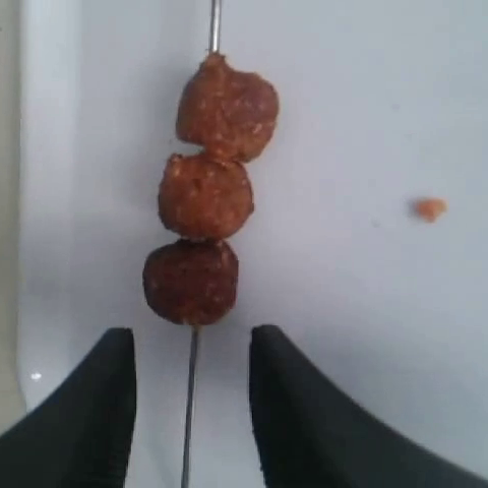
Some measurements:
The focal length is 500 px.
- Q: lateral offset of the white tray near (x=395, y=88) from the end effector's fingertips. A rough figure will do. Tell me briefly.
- 5 centimeters right.
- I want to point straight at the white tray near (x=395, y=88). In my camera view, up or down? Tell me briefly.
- Up, in the camera frame.
